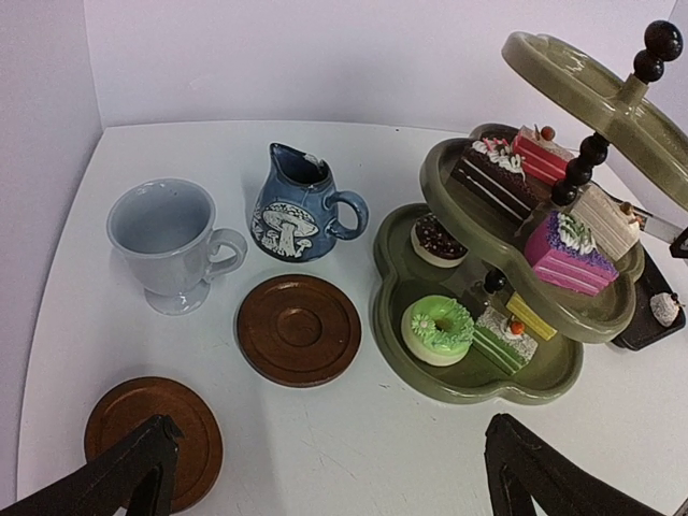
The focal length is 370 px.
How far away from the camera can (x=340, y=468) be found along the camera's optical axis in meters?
0.25

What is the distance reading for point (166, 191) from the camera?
0.931 ft

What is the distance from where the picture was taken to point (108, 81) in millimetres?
437

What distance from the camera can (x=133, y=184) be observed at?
0.41 metres

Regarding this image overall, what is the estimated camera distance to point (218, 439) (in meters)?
0.24

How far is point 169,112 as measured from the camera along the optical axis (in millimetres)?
510

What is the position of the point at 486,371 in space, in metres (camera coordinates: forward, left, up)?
(0.312, -0.145, -0.113)

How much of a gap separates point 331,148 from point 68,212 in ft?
1.23

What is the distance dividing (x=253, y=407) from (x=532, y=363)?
27.7 centimetres

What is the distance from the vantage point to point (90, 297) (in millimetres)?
299

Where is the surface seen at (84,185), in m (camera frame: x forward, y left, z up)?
(0.391, 0.319, 0.085)

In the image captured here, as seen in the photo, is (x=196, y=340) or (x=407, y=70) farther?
(x=407, y=70)

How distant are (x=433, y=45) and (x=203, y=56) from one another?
36.0 centimetres

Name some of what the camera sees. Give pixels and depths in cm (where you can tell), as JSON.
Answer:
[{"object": "blue-and-white pot", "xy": [297, 220], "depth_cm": 34.1}, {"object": "white mug", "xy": [162, 243]}]

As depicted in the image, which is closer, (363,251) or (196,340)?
(196,340)

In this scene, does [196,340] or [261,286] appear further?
[261,286]

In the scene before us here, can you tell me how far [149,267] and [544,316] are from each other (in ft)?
0.91

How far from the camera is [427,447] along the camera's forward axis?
26.6 cm
